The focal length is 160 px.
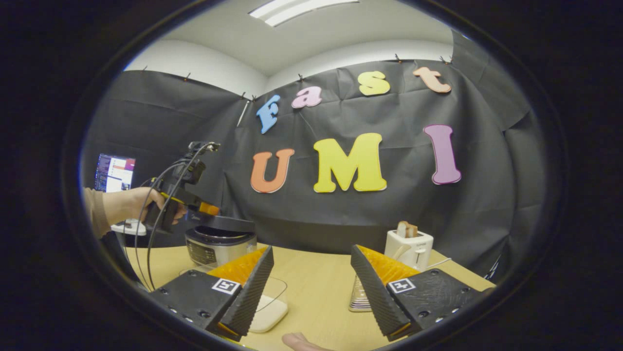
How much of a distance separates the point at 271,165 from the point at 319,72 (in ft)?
3.268

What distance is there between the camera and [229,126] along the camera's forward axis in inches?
46.87

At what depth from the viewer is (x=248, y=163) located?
3.726 ft

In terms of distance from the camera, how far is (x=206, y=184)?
105.9 centimetres

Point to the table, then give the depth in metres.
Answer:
(312, 282), 0.430 metres

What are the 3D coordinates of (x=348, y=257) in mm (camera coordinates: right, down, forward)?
(183, 350, 664)

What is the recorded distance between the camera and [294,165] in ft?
3.028

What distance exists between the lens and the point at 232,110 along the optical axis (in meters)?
1.208

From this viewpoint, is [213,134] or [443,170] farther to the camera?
[213,134]

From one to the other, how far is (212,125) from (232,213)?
33.70 inches

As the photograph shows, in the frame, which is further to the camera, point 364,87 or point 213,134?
point 213,134

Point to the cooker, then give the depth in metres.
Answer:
[219, 243], 0.375 metres

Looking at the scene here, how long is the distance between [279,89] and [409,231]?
1.524 metres

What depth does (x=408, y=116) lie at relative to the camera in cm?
62.8

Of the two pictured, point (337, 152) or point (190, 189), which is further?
point (190, 189)

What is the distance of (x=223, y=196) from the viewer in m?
1.144

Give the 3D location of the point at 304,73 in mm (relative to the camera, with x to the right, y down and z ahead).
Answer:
(-45, -1294, 1189)

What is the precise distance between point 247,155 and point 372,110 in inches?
36.87

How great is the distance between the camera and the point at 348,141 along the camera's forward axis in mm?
781
